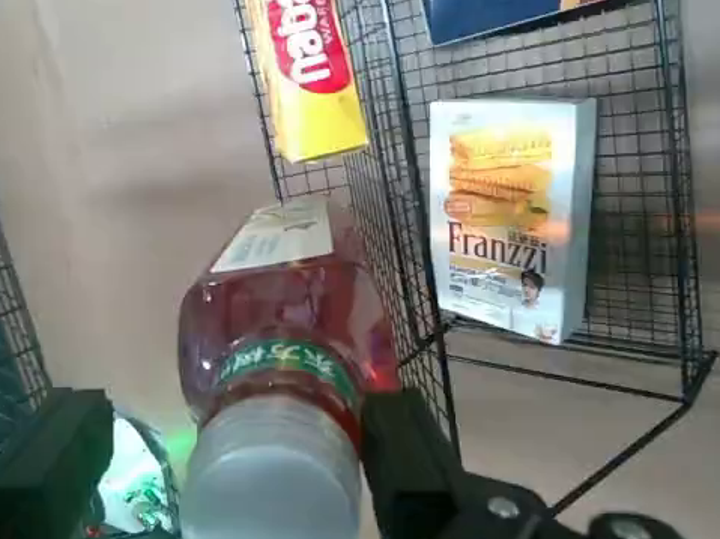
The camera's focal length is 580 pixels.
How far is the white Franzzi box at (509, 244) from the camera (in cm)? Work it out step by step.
Physical size ≈ 15.5 cm
Opposite edges: (508, 330), (513, 102)
Apparent size = √((513 − 508)² + (330 − 102)²) = 228 px
Depth = focal length × physical size / apparent size = 580 × 15.5 / 228 = 39.4 cm
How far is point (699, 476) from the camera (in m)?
0.388
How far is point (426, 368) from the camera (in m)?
0.514
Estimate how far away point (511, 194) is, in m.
0.373
